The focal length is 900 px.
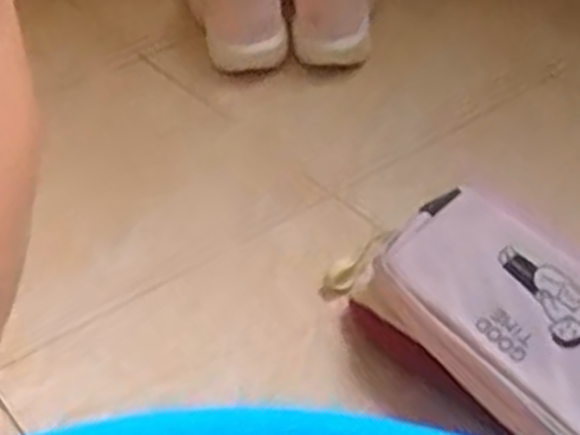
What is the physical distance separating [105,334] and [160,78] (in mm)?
333

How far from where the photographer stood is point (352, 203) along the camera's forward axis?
0.738m

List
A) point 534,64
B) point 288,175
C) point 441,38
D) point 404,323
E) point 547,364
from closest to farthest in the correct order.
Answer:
point 547,364 < point 404,323 < point 288,175 < point 534,64 < point 441,38

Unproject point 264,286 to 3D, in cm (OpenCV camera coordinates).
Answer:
(-1.8, 5.1, 67.2)

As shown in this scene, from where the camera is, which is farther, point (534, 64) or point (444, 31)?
point (444, 31)

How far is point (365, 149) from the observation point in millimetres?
814

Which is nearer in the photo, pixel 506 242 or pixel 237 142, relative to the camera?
pixel 506 242

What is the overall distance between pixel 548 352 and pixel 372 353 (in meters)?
0.124

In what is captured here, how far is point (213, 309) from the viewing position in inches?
26.04

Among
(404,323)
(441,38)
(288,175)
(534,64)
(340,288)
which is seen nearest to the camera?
(404,323)

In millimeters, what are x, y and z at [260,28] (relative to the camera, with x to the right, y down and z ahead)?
(-28, -183, 865)

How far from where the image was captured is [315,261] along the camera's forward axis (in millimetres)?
680

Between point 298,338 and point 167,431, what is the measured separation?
0.264 metres

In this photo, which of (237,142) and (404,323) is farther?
(237,142)

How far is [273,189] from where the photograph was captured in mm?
759

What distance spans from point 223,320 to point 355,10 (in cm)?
36.7

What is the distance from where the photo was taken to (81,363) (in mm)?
627

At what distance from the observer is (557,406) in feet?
1.667

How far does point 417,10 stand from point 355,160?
448mm

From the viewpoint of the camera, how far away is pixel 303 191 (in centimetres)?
76.5

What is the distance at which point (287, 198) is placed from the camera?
75.2 centimetres

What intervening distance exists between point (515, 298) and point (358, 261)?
0.140m

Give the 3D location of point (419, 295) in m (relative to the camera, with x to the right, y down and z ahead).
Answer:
(0.082, 0.049, 0.567)
